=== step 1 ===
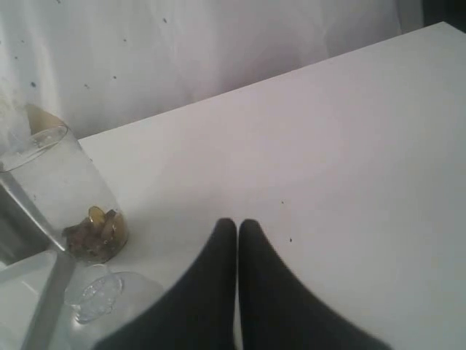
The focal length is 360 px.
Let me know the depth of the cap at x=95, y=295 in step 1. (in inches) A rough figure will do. 15
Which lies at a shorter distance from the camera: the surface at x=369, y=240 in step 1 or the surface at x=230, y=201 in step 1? surface at x=369, y=240 in step 1
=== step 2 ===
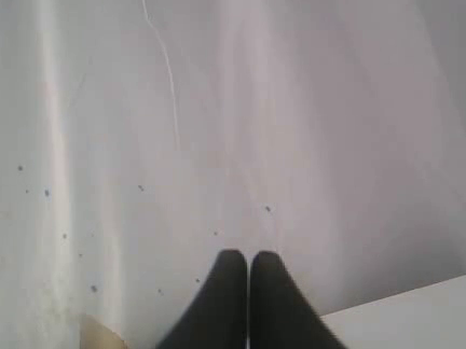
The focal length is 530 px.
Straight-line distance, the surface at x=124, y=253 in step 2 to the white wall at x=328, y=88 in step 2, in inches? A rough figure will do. 17
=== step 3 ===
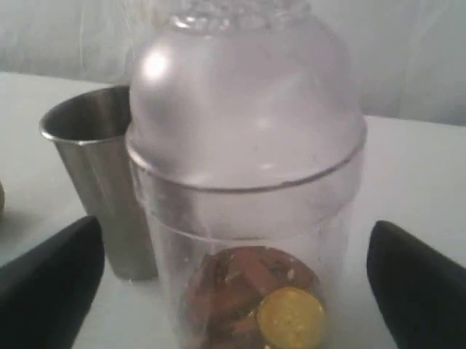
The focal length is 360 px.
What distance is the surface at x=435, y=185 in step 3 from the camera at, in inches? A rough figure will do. 13
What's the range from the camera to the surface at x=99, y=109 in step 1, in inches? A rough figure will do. 33
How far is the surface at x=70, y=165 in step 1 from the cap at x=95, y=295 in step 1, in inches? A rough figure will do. 6
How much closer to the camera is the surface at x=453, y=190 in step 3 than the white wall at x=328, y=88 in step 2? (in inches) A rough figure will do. 18
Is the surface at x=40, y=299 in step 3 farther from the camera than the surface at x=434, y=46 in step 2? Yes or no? no
